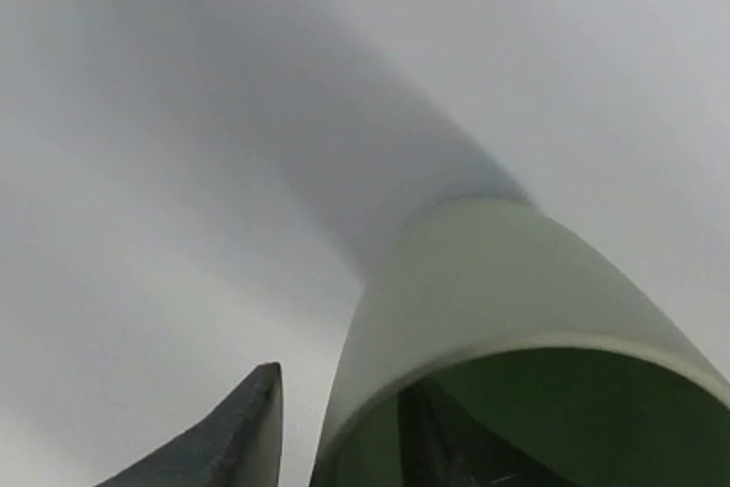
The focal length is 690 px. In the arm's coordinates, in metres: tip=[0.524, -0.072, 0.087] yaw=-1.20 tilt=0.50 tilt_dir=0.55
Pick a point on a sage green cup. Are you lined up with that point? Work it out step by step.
Sage green cup: pixel (491, 302)
Spot straight below the gripper: (339, 375)
Error right in the image ≈ 0.028 m
Error up in the image ≈ 0.031 m
Image right, in the arm's axes = (cos(yaw), sin(yaw)) = (cos(-1.20), sin(-1.20)) = (0.362, -0.932)
Image up, in the arm's axes = (-sin(yaw), cos(yaw)) = (0.932, 0.362)
Move = error right × image right + error up × image up = 0.028 × (0.362, -0.932) + 0.031 × (0.932, 0.362) = (0.039, -0.015) m
Target = tip + move = (0.524, -0.072) + (0.039, -0.015) = (0.563, -0.087) m
Distance to move = √(0.039² + (-0.015)²) = 0.042 m
Lined up (within 0.02 m)? 0.042 ≥ 0.02, so no
